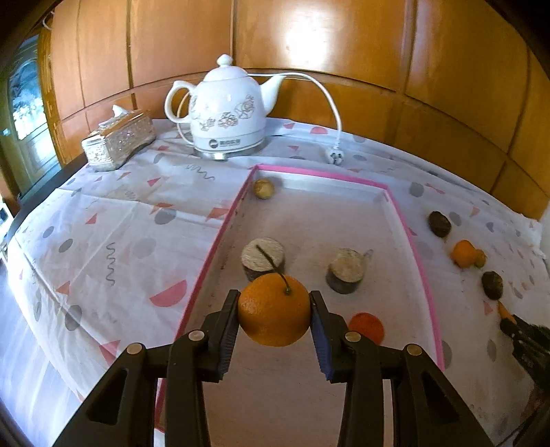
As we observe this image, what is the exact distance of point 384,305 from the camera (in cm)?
16.3

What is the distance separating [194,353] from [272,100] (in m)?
0.400

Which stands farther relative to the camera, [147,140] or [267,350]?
[147,140]

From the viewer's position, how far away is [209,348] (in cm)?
6.9

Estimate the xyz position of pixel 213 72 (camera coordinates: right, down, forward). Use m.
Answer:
(-0.103, -0.293, 0.275)

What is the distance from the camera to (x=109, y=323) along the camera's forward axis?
0.138m

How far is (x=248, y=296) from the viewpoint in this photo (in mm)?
102

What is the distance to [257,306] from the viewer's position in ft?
0.315

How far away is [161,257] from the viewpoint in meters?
0.197

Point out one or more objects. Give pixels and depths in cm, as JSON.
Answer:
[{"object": "kettle", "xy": [226, 113], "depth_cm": 29.5}, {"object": "small fruit", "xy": [263, 187], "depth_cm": 24.7}, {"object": "tissue box", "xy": [119, 139], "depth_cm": 33.5}, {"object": "tray", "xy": [417, 261], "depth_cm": 16.7}, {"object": "tomato", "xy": [365, 326], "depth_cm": 12.9}, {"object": "table", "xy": [114, 220], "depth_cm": 23.7}]

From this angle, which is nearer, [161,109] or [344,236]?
[344,236]

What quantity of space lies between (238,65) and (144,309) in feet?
1.690

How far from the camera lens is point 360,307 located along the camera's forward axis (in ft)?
0.535

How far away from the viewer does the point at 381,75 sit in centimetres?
30.2

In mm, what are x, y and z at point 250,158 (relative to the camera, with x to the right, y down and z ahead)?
(-36, -133, 329)

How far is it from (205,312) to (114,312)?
3.69 inches

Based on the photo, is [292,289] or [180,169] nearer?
[292,289]

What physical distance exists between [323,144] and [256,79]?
8.73 inches
